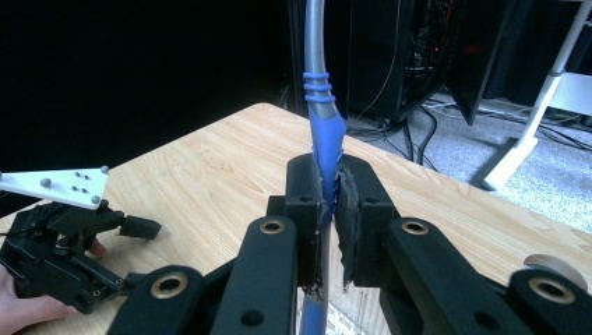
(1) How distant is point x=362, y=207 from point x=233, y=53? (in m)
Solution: 1.30 m
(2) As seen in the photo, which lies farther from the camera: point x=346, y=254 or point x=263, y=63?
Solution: point x=263, y=63
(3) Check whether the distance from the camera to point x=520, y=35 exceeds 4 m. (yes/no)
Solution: no
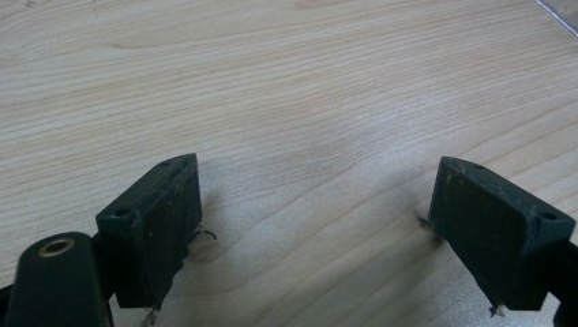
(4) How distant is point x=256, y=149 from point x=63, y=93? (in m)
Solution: 0.09 m
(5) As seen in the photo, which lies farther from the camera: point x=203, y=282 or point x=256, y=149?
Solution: point x=256, y=149
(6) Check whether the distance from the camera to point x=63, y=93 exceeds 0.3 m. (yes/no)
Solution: no
